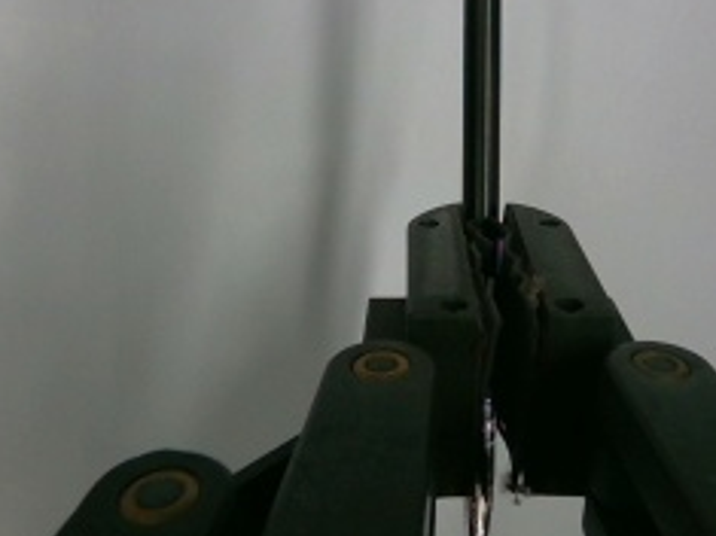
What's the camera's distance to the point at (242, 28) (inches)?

6.3 inches

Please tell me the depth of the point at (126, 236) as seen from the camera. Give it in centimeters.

16.7 centimeters

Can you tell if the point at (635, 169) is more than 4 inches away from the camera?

Yes

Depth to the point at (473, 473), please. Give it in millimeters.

82 millimeters

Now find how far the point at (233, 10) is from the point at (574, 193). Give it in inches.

3.8 inches

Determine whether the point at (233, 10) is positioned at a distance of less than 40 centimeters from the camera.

Yes

